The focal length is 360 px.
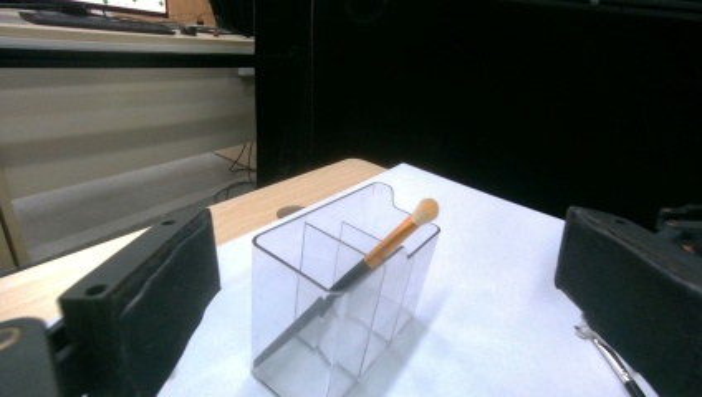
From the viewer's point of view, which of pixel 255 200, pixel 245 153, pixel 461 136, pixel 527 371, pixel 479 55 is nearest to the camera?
pixel 527 371

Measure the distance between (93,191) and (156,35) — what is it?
77.7 cm

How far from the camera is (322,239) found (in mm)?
215

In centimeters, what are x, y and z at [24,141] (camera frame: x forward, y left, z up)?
(107.4, 98.7, 17.2)

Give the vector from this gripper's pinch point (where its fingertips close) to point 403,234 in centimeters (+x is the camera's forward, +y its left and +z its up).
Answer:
(7.0, -1.7, -1.1)

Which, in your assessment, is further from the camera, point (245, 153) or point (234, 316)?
point (245, 153)

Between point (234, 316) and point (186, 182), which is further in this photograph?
point (186, 182)

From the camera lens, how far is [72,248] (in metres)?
1.335

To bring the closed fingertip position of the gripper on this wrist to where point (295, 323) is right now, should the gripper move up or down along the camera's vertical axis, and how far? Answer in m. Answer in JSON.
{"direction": "down", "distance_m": 0.057}

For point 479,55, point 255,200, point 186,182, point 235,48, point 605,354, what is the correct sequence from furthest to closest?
point 186,182 → point 235,48 → point 479,55 → point 255,200 → point 605,354

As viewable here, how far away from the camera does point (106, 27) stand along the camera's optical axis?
47.29 inches

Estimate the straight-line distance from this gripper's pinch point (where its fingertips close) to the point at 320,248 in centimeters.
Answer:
11.1

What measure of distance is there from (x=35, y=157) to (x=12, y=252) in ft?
1.148

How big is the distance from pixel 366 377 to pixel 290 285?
0.107 meters

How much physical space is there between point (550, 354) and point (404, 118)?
104.3cm

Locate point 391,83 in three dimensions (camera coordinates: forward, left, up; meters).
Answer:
(1.239, -0.138, 0.397)

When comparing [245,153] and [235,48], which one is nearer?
[235,48]

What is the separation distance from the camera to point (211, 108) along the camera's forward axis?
1.585 metres

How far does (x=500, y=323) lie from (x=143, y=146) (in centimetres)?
146.6

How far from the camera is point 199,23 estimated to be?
6.041 ft

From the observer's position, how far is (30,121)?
106.9cm

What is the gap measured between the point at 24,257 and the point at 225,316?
4.616ft

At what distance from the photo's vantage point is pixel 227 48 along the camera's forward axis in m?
1.480

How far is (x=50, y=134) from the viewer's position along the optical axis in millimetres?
1120

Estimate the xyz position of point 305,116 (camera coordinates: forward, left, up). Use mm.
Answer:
(1471, 189, 335)

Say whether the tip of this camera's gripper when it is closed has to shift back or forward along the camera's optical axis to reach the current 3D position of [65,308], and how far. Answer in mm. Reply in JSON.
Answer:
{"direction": "back", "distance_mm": 59}

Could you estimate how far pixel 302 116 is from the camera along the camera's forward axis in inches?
57.92
